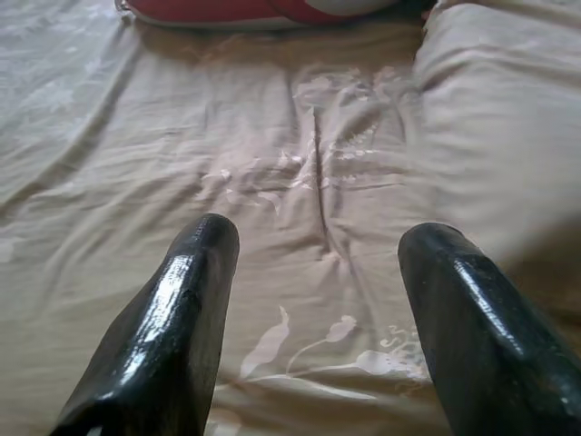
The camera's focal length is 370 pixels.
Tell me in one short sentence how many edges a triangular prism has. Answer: A triangular prism has nine edges.
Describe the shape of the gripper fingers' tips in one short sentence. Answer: The tips of the gripper fingers are rounded.
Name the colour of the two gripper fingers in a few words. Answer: Glossy black
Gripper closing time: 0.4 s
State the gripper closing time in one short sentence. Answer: The gripper closing time is 0.4 s.
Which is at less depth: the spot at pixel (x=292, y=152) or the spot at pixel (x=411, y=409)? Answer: The spot at pixel (x=411, y=409)
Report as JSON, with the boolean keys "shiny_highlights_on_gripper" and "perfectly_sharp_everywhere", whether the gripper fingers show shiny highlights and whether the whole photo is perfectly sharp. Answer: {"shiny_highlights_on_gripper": true, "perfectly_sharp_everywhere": false}
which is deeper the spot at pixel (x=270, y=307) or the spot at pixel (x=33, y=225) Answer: The spot at pixel (x=33, y=225)
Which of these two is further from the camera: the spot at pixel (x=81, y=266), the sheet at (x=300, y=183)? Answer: The sheet at (x=300, y=183)
